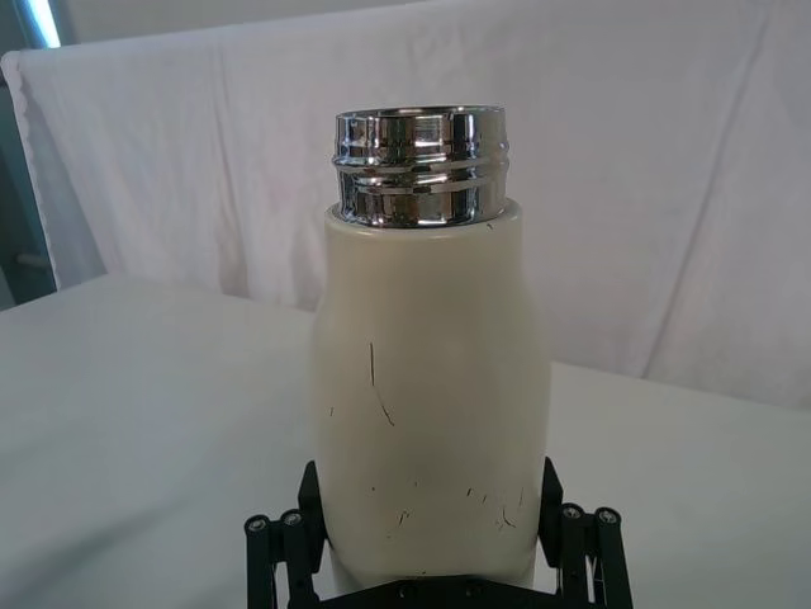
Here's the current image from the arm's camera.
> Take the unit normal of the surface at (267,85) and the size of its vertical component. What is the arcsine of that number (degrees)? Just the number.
1
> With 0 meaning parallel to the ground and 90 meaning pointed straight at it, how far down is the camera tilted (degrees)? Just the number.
23
